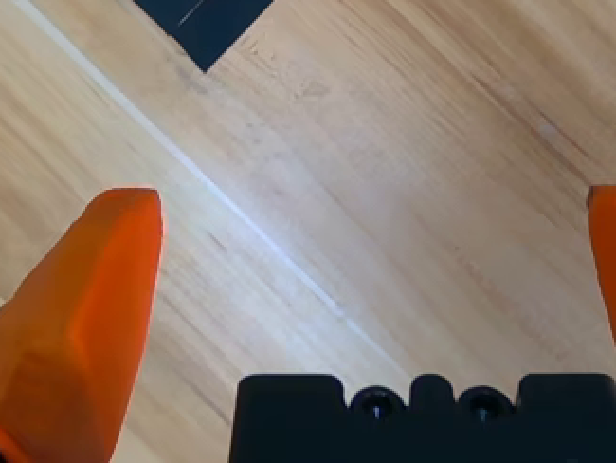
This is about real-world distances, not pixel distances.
the spot at pixel (33, 382)–the spot at pixel (184, 190) distance	8 in.
closer to camera (the spot at pixel (27, 21) vs the spot at pixel (33, 382))	The spot at pixel (33, 382).
the spot at pixel (393, 219) depth from viewpoint	11 in.
camera-to-spot at pixel (235, 283) distance	11 in.
the spot at pixel (184, 190) z-depth	11 in.
sensor-to-spot at pixel (169, 333) distance	12 in.
distance the spot at pixel (27, 21) to the spot at pixel (235, 283)	5 in.
